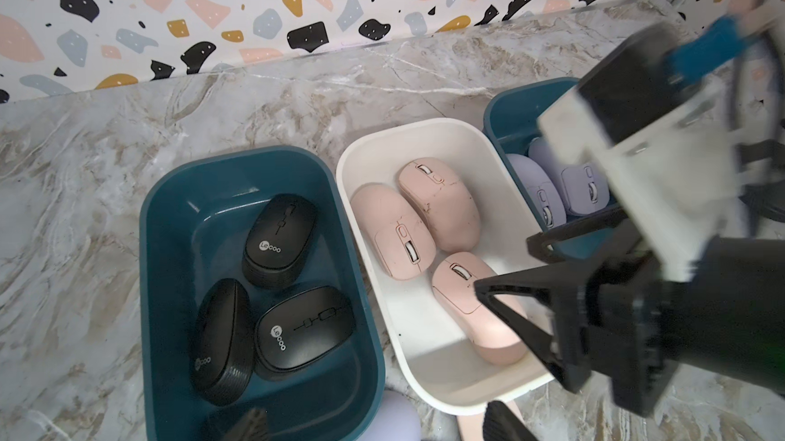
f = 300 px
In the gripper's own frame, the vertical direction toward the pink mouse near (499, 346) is down.
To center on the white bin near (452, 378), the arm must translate right.
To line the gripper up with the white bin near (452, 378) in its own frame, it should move 7.5 centimetres right and 13.7 centimetres down.
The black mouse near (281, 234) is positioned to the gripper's left.
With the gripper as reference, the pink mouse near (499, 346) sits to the right.
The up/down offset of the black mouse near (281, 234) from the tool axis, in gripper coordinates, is 3.0 centimetres down.
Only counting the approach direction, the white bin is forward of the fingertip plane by 13.7 centimetres.
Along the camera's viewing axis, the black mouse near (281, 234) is 28.8 centimetres out.
